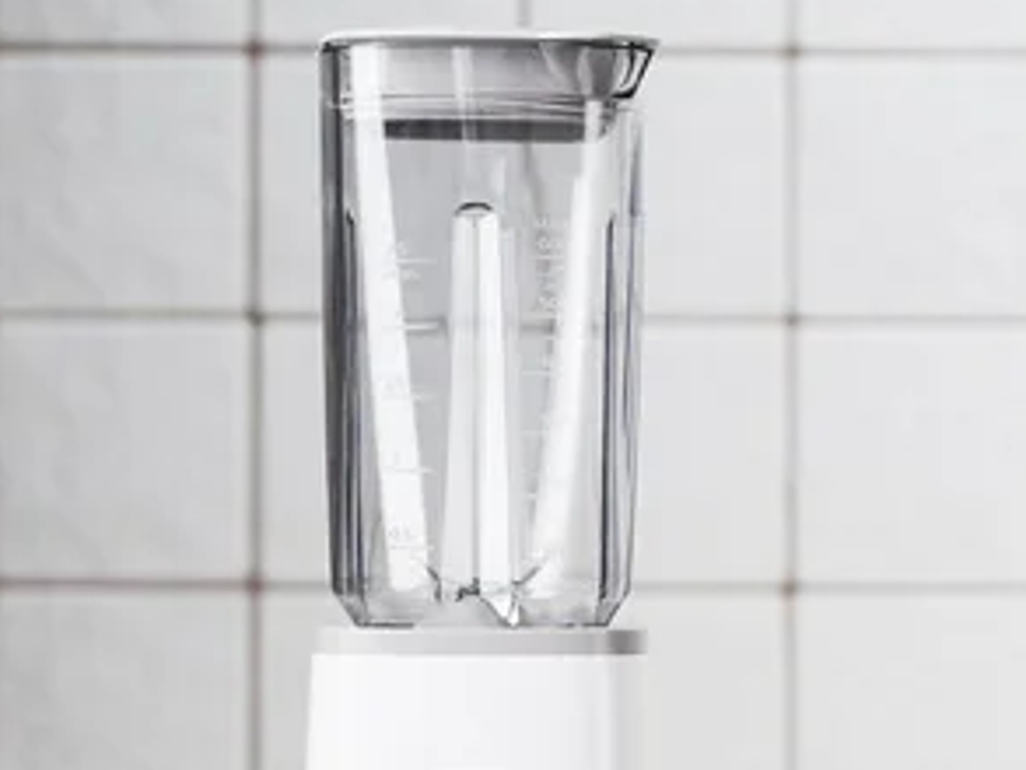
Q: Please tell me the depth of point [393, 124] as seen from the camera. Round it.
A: Around 1.33 metres
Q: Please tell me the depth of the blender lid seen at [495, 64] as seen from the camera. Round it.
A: Around 1.33 metres
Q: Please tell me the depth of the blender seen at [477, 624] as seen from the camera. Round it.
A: Around 1.32 metres
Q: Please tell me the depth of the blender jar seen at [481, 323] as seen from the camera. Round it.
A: Around 1.33 metres
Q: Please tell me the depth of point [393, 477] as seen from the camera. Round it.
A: Around 1.34 metres
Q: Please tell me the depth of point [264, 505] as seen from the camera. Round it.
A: Around 1.68 metres
